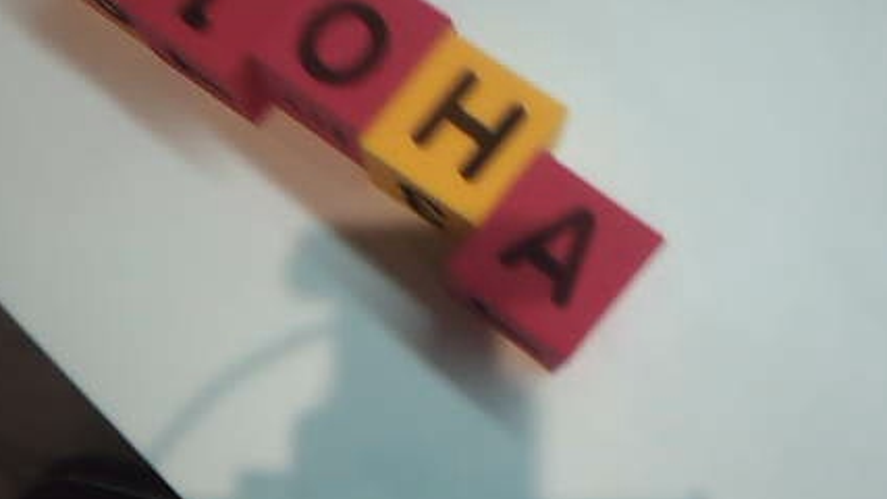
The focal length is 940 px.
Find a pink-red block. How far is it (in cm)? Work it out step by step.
Location: (354, 36)
Endpoints: (286, 10), (397, 85)
Apparent size = sqrt((397 - 286)^2 + (85 - 10)^2) = 134 px
Actual size ≈ 4.6 cm
Depth = focal length * actual size / apparent size = 940 * 4.6 / 134 = 32.3 cm
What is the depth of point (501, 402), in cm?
34.1
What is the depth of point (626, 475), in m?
0.334
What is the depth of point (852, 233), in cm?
34.4
